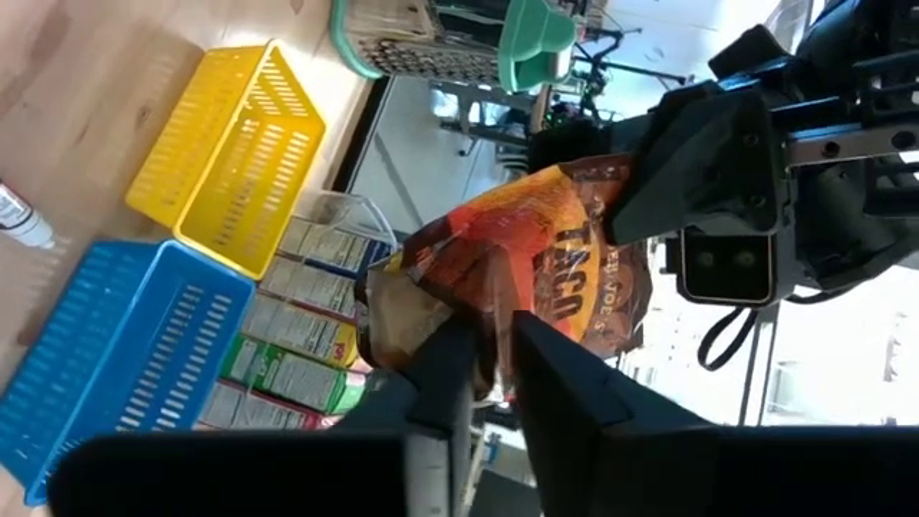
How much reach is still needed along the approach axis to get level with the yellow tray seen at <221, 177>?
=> 0.289 meters
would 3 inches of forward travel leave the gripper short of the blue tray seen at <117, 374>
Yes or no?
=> yes
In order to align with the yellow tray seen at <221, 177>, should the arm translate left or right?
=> left
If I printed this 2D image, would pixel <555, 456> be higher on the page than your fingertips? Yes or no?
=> no
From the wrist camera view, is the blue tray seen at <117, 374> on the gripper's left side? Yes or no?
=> yes
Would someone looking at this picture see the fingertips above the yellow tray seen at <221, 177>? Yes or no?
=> no
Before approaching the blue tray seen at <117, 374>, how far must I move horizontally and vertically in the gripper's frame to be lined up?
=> 0.256 meters to the left and 0.140 meters down
